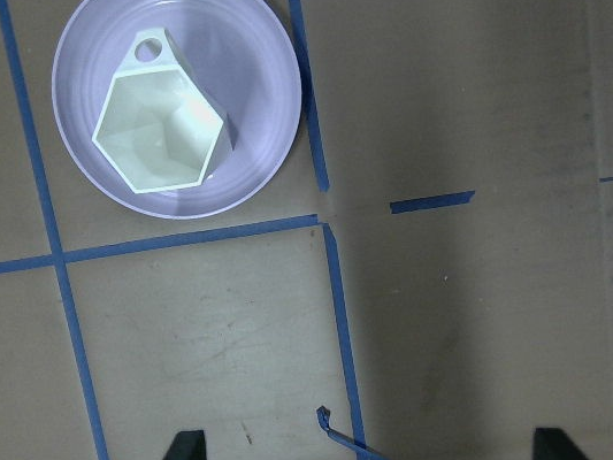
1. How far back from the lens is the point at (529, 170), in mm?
About 450 millimetres.
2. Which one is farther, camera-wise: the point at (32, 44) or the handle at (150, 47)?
The point at (32, 44).
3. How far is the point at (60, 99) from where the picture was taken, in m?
About 0.441 metres.
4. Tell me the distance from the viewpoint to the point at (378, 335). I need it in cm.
About 47.6 centimetres.
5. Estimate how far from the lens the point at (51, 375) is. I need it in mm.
About 496 millimetres.
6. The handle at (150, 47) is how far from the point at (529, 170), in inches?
About 12.5 inches.
